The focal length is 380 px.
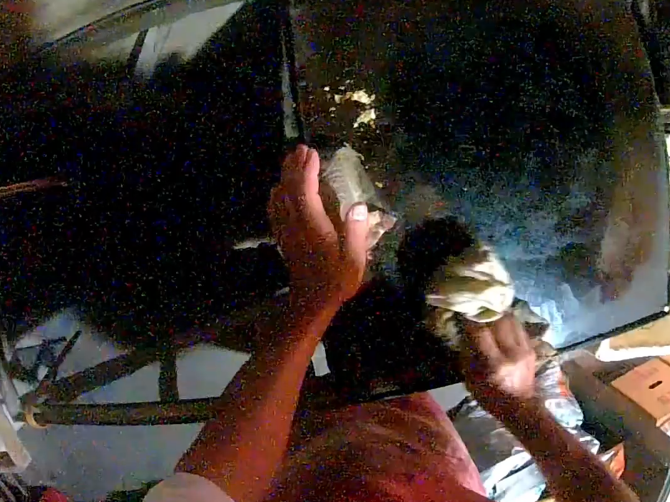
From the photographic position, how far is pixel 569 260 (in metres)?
0.477

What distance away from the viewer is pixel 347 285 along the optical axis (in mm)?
393

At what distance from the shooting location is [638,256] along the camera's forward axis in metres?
0.480

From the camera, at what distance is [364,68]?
1.438 feet

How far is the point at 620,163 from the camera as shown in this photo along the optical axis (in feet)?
1.505

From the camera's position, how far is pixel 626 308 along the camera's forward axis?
19.36 inches

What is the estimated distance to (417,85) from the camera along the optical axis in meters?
0.440

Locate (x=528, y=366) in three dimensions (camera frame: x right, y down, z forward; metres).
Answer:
(0.235, 0.142, 0.409)

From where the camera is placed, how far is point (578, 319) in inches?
19.35

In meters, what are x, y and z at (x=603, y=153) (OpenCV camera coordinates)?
(0.398, -0.152, 0.458)

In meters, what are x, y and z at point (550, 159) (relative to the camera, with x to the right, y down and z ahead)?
(0.296, -0.130, 0.459)

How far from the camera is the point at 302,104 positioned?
0.450m
